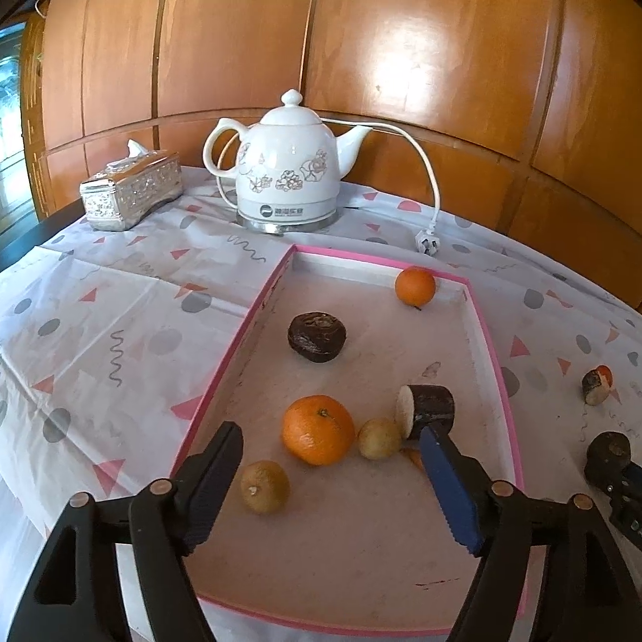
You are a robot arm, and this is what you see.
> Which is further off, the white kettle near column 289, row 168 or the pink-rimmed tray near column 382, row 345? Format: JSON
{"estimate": "white kettle"}
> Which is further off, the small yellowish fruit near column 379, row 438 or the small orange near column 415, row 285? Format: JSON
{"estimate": "small orange"}
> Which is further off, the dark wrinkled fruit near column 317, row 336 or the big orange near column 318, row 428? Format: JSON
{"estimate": "dark wrinkled fruit"}
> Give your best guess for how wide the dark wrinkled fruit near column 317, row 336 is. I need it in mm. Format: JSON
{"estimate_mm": 42}
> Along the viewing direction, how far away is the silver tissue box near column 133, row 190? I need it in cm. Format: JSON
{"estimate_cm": 36.6}
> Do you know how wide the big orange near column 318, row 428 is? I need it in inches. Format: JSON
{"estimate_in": 1.6}
